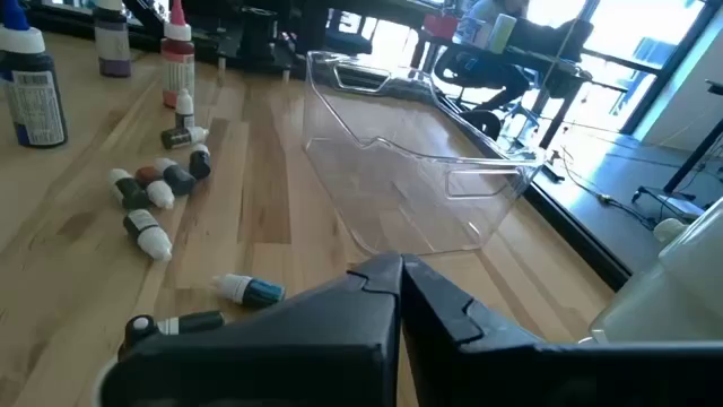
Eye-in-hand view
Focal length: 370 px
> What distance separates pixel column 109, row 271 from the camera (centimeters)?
23.4 centimeters
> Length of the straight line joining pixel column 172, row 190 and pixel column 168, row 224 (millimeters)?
39 millimeters
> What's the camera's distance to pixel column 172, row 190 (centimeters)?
30.9 centimeters
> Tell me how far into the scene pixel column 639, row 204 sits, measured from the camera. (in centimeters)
279.3 centimeters
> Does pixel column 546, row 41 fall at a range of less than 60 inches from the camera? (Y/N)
N
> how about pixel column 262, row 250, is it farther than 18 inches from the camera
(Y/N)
N
